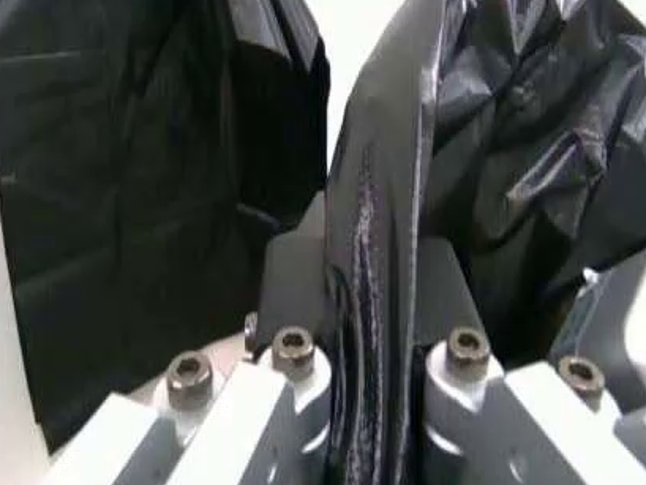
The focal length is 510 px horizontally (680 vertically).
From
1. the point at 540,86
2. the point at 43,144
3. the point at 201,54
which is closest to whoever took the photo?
the point at 540,86

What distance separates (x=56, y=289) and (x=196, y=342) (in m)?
0.15

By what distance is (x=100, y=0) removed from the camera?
1.212 feet

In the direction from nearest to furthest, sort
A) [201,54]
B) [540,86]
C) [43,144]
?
[540,86], [43,144], [201,54]

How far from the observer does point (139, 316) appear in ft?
1.50

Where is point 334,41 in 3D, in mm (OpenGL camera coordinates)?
(11, 157, -532)

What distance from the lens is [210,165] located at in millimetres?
470

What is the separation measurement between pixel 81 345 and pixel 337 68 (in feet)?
1.05

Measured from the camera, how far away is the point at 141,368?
468 millimetres

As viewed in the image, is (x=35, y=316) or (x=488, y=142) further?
(x=35, y=316)

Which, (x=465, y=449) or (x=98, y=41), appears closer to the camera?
(x=465, y=449)

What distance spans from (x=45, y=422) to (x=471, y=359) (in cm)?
41.1

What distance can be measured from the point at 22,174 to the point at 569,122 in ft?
1.17

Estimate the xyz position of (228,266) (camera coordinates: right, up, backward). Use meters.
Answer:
(-0.095, -0.018, -0.510)

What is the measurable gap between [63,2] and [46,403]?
0.23 meters

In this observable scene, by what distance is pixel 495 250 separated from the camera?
0.524 feet

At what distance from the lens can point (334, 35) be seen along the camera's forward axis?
1.739 ft

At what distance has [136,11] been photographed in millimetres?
389

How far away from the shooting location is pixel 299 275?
0.12m

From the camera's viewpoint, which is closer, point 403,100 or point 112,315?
point 403,100

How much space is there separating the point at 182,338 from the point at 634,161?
418 millimetres

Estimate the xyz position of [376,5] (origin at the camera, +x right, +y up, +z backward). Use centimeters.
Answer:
(5.8, 19.2, -55.2)

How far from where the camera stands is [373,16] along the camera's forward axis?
1.813ft
